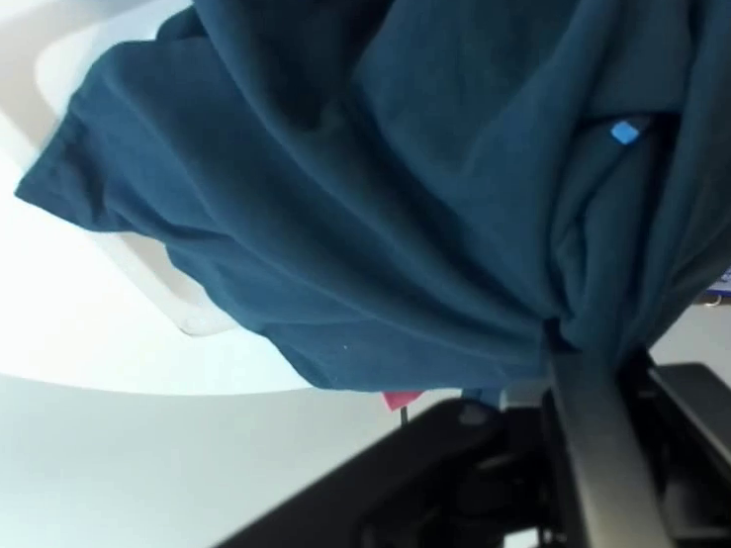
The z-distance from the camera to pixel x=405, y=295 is 0.160 m.
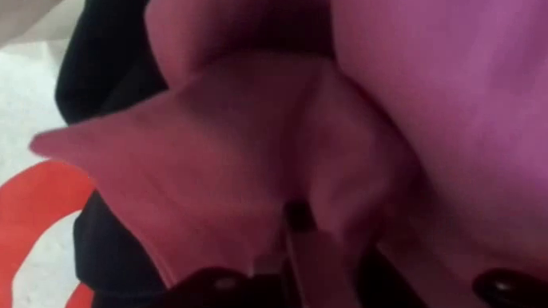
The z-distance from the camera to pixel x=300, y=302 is 0.108 m.
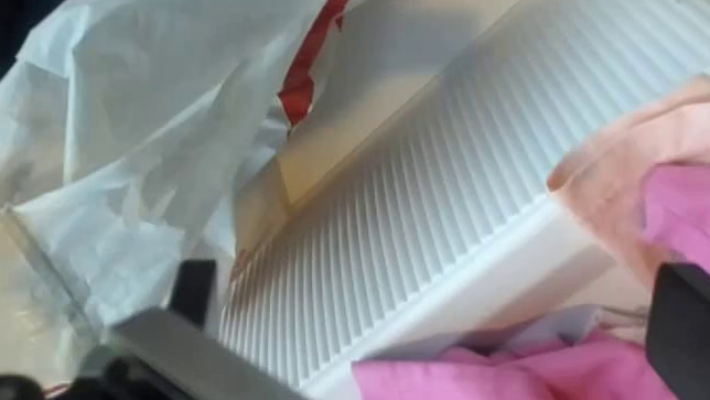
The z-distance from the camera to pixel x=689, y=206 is 0.264 m.
